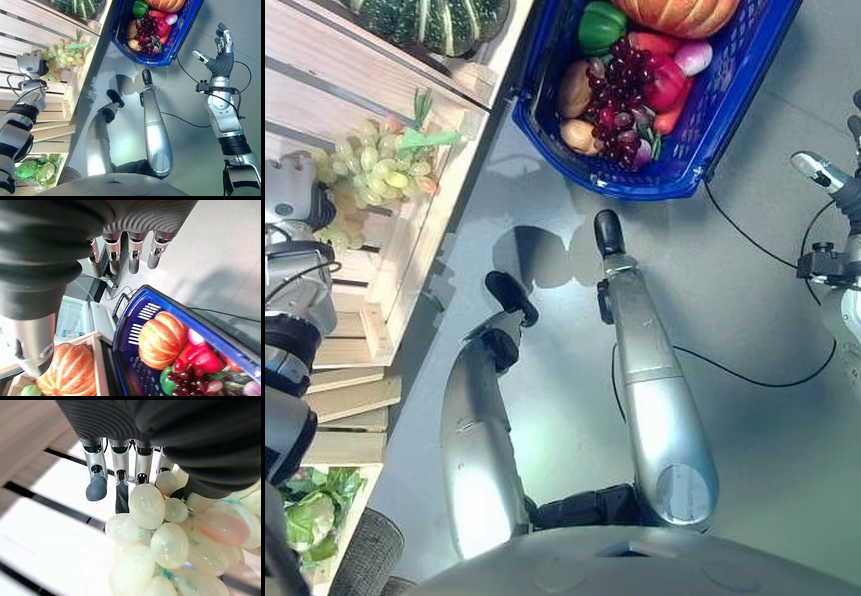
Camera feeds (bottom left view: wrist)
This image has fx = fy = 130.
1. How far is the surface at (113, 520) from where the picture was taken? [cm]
approx. 9.8 centimetres
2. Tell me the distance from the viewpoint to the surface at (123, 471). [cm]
approx. 12.4 centimetres
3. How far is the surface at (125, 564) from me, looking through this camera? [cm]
approx. 9.3 centimetres
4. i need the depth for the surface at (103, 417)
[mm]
approx. 66 millimetres
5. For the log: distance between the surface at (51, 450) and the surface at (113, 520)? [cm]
approx. 20.1 centimetres
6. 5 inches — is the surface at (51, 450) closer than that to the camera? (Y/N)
N
